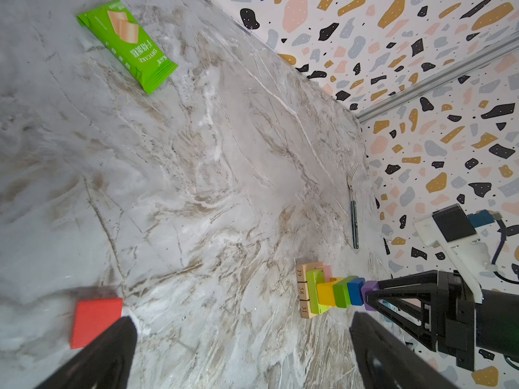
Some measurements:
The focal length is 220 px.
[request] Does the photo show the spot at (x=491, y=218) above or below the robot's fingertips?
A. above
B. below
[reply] A
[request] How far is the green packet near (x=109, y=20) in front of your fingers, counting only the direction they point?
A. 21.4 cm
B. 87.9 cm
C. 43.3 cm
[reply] A
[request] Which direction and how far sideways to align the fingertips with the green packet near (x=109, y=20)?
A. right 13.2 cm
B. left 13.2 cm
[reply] B
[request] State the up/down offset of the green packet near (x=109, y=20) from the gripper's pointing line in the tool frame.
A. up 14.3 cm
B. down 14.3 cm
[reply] A
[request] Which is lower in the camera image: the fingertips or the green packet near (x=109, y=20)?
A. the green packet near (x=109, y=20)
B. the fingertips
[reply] B
